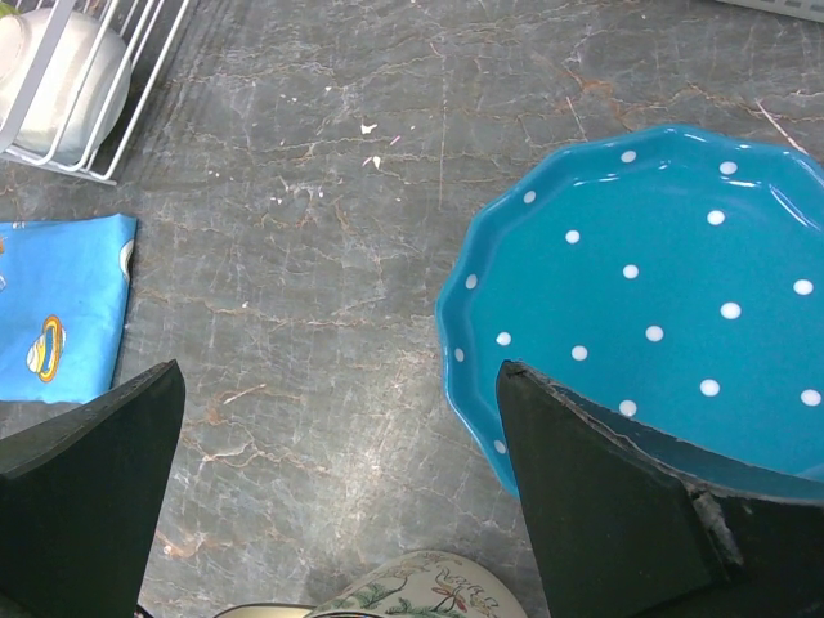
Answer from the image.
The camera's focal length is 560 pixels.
The forward distance from the fingertips along the gripper's pointing direction to the blue cloth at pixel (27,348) is 6.5 inches.
Only counting the approach direction, the blue dotted plate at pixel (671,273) is forward of the fingertip plane by 4.0 inches.
The arm's lateral step to align the jaws with the blue dotted plate is 6.3 inches right.
The blue cloth lies to the gripper's left.
